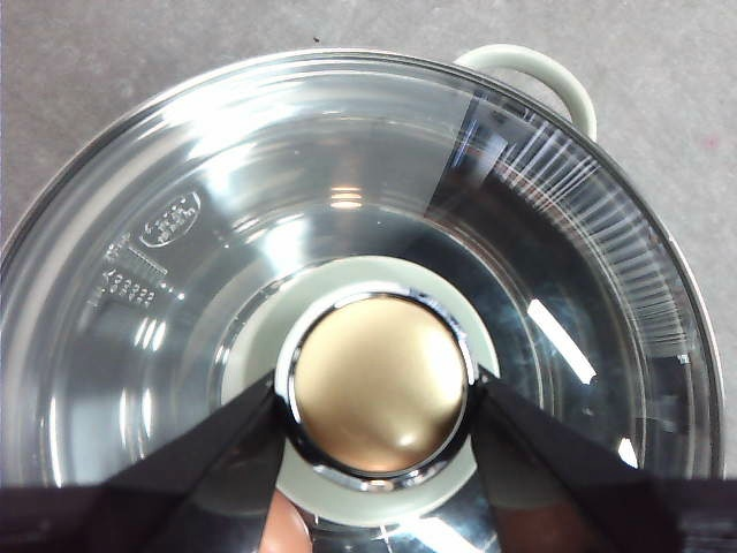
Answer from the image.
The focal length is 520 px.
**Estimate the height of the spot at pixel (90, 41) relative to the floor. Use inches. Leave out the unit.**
0.0

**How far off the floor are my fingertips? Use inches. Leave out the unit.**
7.0

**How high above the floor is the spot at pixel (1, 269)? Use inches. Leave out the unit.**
5.4

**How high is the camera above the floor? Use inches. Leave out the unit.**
12.3

